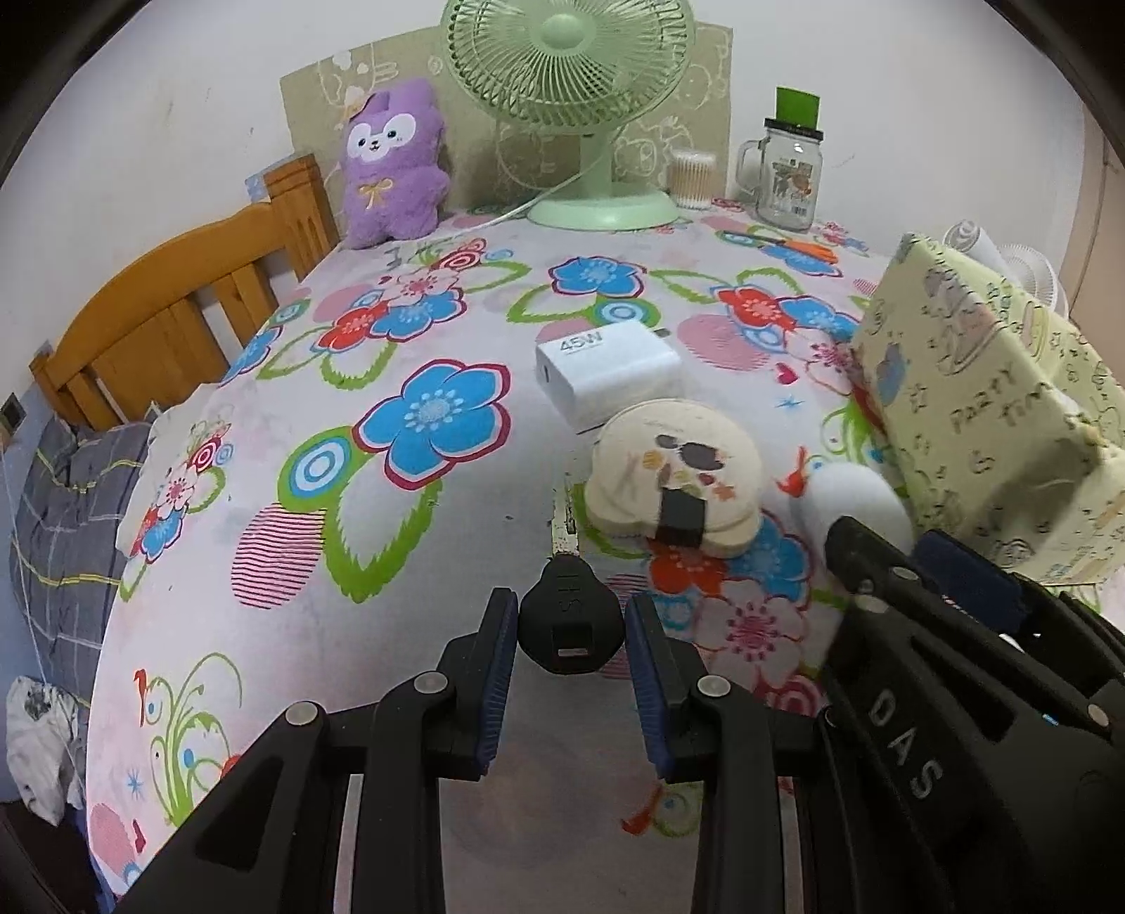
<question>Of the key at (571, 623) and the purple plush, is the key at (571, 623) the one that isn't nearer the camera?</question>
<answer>no</answer>
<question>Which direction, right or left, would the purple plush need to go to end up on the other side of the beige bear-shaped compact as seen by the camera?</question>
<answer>right</answer>
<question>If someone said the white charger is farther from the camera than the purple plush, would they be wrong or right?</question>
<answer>wrong</answer>
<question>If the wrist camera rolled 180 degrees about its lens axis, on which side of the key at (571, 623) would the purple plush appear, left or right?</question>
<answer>right</answer>
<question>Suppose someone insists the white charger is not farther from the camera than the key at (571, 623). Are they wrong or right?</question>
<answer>wrong</answer>
